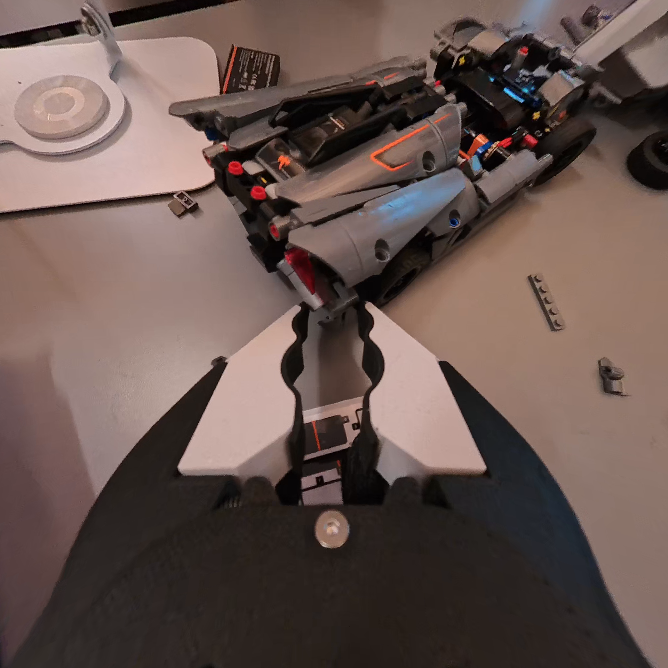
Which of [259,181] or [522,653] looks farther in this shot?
[259,181]

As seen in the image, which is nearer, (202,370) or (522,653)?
(522,653)

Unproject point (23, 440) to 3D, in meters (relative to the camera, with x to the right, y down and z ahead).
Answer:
(-0.166, 0.057, 0.150)

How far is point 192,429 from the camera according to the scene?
71mm

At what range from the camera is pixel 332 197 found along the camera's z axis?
0.111 metres

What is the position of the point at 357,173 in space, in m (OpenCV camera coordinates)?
(0.010, -0.067, 0.116)

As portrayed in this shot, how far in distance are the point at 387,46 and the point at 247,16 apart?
0.136 metres

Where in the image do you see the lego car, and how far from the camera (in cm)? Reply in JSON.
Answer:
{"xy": [362, 173], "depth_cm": 11.7}

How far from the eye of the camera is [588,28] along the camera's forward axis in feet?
0.914

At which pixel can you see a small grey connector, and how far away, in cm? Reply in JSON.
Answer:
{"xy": [611, 375], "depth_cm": 16.8}

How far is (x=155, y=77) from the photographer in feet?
0.756

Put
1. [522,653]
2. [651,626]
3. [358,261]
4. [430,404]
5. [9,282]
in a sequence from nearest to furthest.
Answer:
[522,653], [430,404], [358,261], [651,626], [9,282]

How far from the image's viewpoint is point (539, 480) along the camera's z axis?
60 mm

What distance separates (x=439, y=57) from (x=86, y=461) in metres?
0.323

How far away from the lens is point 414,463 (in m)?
0.064

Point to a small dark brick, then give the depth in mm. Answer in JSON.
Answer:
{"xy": [182, 204], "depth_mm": 194}

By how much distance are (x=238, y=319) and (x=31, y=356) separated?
0.119 metres

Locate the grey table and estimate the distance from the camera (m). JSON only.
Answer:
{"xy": [108, 289], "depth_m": 0.178}

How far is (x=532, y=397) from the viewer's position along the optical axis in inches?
6.62

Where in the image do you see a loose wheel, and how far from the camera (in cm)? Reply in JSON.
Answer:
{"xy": [651, 159], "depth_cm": 21.0}

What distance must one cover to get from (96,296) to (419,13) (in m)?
0.386

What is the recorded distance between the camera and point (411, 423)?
72 millimetres
